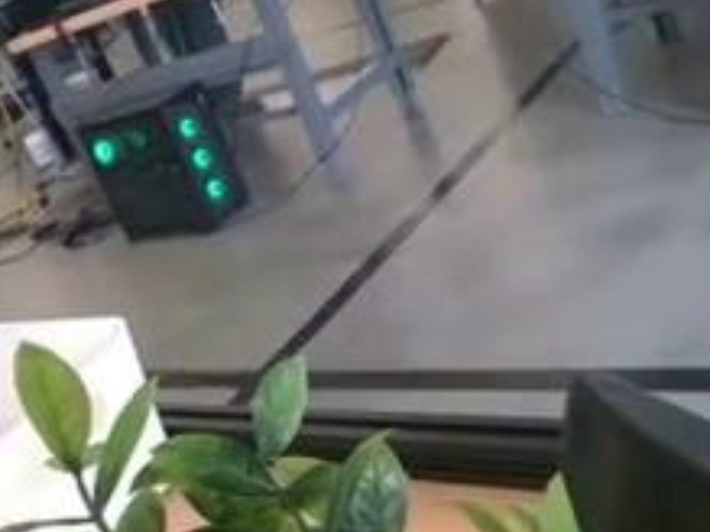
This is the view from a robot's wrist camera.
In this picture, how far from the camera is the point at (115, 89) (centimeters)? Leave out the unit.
357.1

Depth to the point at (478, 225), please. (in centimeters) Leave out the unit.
279.4

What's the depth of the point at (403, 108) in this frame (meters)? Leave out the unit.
3.883

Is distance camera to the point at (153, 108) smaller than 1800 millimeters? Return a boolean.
False

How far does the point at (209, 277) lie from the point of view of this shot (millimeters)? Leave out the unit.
3108

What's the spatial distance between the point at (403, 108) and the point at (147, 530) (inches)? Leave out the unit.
147.1

